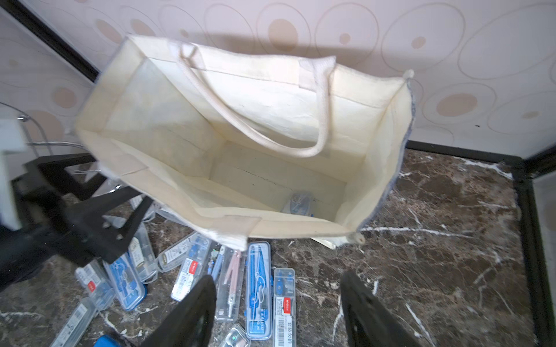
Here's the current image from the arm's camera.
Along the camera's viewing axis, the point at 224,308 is 376 mm out.
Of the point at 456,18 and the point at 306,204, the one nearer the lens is the point at 456,18.
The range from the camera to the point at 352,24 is 308 mm.
